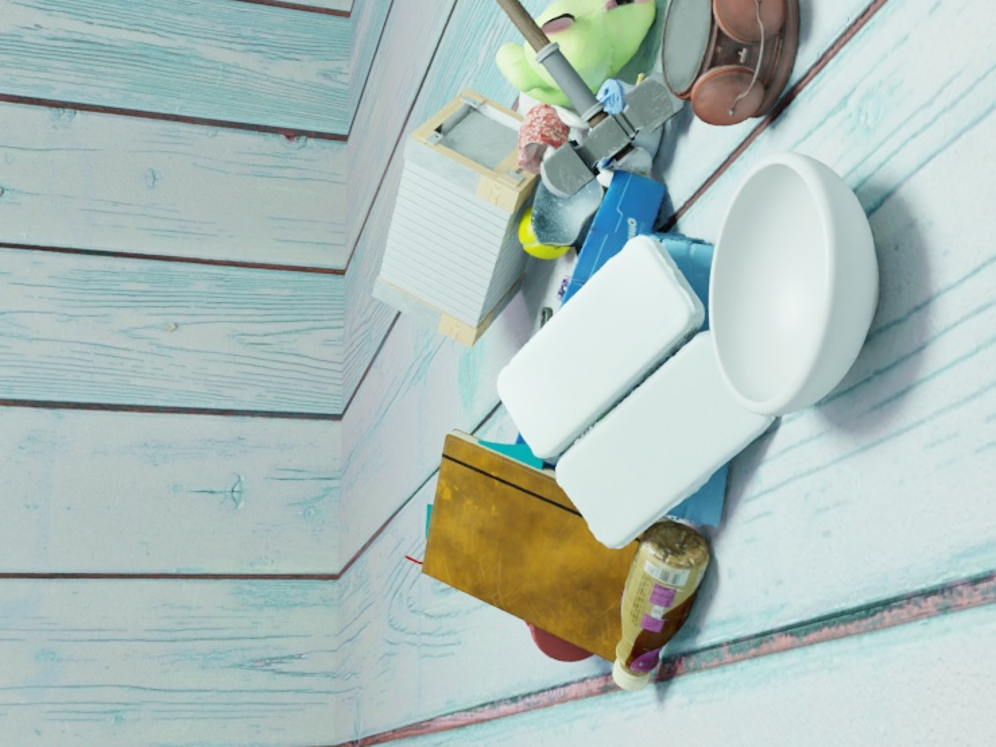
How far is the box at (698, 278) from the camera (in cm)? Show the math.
Edges: (687, 237), (700, 528)
Real size ≈ 24.4 cm
Apparent size = √((700 − 687)² + (528 − 237)²) = 291 px
Focal length ≈ 1240 px
Distance from the camera = focal length × real size ÷ apparent size = 1240 × 24.4 ÷ 291 = 104.0 cm
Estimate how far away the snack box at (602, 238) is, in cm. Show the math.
Edges: (647, 177), (513, 453)
Real size ≈ 28.9 cm
Apparent size = √((647 − 513)² + (453 − 177)²) = 307 px
Distance from the camera = focal length × real size ÷ apparent size = 1240 × 28.9 ÷ 307 = 116.7 cm
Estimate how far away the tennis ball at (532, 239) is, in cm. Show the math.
Edges: (522, 214), (564, 255)
Real size ≈ 6.8 cm
Apparent size = √((564 − 522)² + (255 − 214)²) = 59 px
Distance from the camera = focal length × real size ÷ apparent size = 1240 × 6.8 ÷ 59 = 142.9 cm
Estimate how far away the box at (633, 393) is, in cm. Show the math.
Edges: (564, 304), (700, 488)
Real size ≈ 18.3 cm
Apparent size = √((700 − 564)² + (488 − 304)²) = 229 px
Distance from the camera = focal length × real size ÷ apparent size = 1240 × 18.3 ÷ 229 = 99.1 cm
